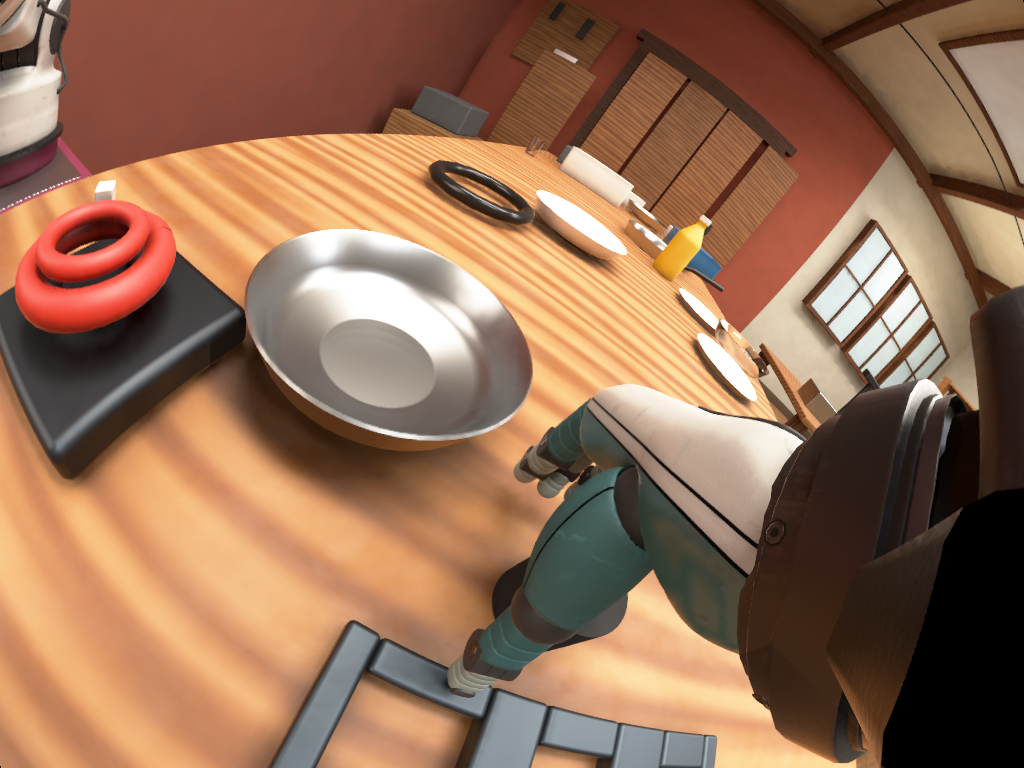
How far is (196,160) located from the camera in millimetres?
283

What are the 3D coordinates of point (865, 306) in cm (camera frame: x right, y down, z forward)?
(478.1, -104.8, 357.7)

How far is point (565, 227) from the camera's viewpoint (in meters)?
0.640

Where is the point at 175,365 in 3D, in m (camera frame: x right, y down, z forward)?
(-0.165, -0.009, 0.138)

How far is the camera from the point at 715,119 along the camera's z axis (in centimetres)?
310.6

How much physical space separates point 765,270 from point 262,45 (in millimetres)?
5441

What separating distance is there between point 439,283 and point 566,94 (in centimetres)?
425.2

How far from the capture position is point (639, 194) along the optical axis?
384.5cm

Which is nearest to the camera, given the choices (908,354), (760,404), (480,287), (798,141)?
(480,287)

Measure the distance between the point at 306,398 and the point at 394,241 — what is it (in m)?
0.169

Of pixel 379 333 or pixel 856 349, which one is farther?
pixel 856 349

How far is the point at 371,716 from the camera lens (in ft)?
0.354

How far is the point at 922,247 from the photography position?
9.492 feet

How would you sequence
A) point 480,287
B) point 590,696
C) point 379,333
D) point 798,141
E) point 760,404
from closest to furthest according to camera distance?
point 590,696 → point 379,333 → point 480,287 → point 760,404 → point 798,141

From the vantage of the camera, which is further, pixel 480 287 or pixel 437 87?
pixel 437 87

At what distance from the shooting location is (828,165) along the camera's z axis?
3.011 metres

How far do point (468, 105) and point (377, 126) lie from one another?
967 mm

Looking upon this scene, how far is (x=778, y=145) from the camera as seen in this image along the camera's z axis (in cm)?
305.4

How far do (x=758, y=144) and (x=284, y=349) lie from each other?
4864 millimetres

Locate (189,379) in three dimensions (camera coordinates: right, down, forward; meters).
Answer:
(-0.171, -0.002, 0.154)

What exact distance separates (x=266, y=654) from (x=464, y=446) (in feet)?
0.542

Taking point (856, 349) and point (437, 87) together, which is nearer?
point (437, 87)

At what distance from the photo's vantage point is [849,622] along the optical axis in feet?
0.065
